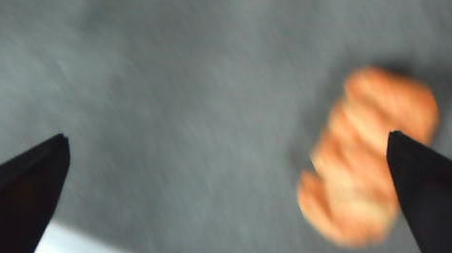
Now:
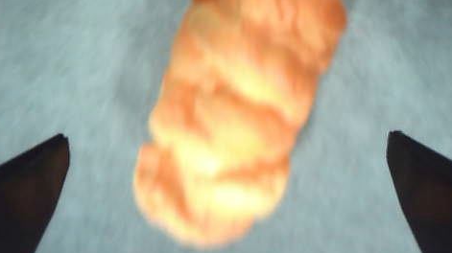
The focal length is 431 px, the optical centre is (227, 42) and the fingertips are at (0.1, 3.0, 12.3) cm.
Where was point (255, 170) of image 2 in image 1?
[378, 195]
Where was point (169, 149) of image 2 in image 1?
[321, 178]
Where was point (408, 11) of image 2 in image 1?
out of view
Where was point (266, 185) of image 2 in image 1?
[384, 207]
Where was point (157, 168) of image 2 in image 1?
[312, 190]
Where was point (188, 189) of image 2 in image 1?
[332, 203]
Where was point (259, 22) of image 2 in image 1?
[384, 105]
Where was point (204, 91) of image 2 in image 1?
[349, 141]
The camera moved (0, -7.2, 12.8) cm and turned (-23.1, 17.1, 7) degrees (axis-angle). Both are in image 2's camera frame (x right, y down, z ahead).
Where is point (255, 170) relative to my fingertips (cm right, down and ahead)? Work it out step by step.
Same point in image 1: (378, 195)
Lens distortion: small
Without the rotation = (378, 195) rotated by (23.1, -17.1, -7) degrees = (244, 1)
Disparity in y = 1 - 170 = -169 px
Pixels from centre = 1 - 42 = -41 px
Depth = (focal length * move down - pixels from centre * move ahead) / disparity = (431 * (-7.2) - (-41) * 12.8) / (-169) = (-3103.2 - (-524.8)) / (-169) = -2578.4 / (-169) = 15.3 cm
Right of the camera = (x - centre x) * depth / focal length = (255 - 227) * 15.3 / 431 = 1.0 cm
Down from the camera = (y - centre y) * depth / focal length = (170 - 42) * 15.3 / 431 = 4.5 cm
Offset = (right, down, depth) - fingertips = (1.0, 4.5, 15.3) - (0.1, 3.0, 12.3) = (0.9, 1.5, 3.0) cm
Is that point where the fingertips would close? no
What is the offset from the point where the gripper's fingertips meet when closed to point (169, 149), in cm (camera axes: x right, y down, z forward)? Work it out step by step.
Same point in image 1: (321, 178)
Lens distortion: small
Without the rotation = (321, 178) rotated by (23.1, -17.1, -7) degrees = (193, -6)
Disparity in y = -6 - 149 = -155 px
Pixels from centre = -6 - 42 = -48 px
Depth = (focal length * move down - pixels from centre * move ahead) / disparity = (431 * (-7.2) - (-48) * 12.8) / (-155) = (-3103.2 - (-614.4)) / (-155) = -2488.8 / (-155) = 16.1 cm
Right of the camera = (x - centre x) * depth / focal length = (169 - 227) * 16.1 / 431 = -2.2 cm
Down from the camera = (y - centre y) * depth / focal length = (149 - 42) * 16.1 / 431 = 4.0 cm
Offset = (right, down, depth) - fingertips = (-2.2, 4.0, 16.1) - (0.1, 3.0, 12.3) = (-2.3, 1.0, 3.8) cm
Is that point where the fingertips would close? no
